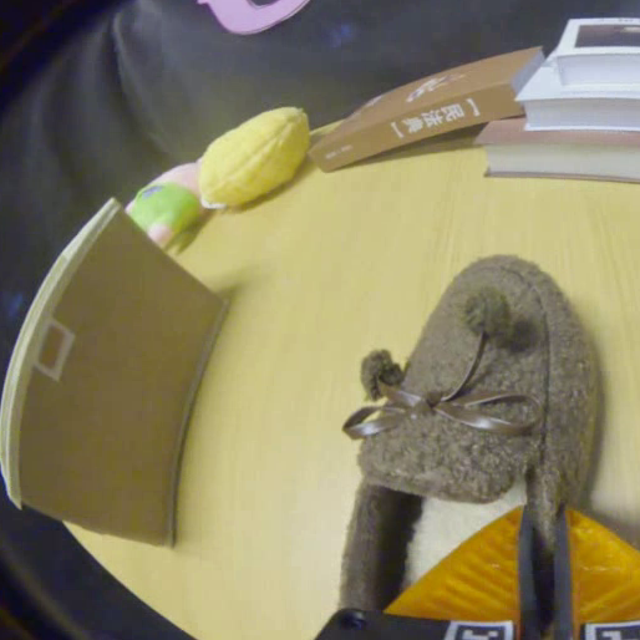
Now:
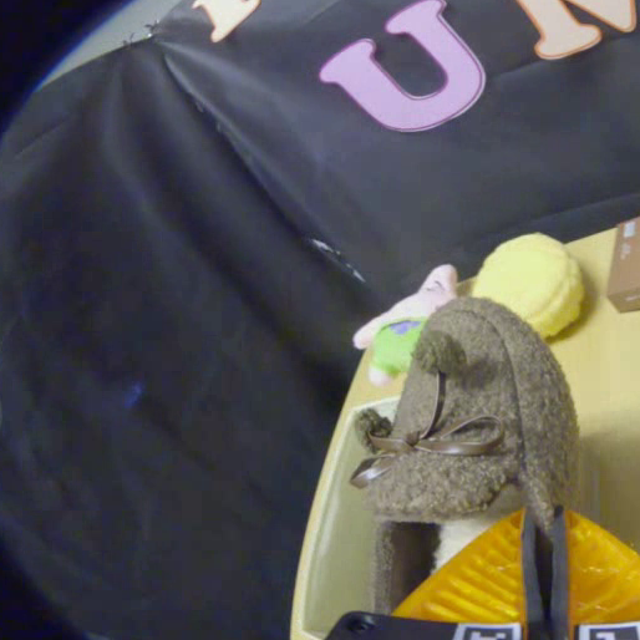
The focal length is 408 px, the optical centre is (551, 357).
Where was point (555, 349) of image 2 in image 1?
[259, 215]
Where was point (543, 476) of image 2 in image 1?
moved
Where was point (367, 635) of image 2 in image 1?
on the gripper
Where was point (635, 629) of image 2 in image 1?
on the gripper
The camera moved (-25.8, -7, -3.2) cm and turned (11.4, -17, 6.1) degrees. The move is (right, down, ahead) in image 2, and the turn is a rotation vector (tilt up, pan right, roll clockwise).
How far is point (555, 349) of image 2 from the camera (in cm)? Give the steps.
In image 1: (259, 215)
Lens distortion: too large to triangulate
Depth by eye ≈ 54.8 cm
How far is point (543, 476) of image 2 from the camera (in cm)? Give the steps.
In image 1: it moved, so can't triangulate
Depth by eye ≈ 13.8 cm
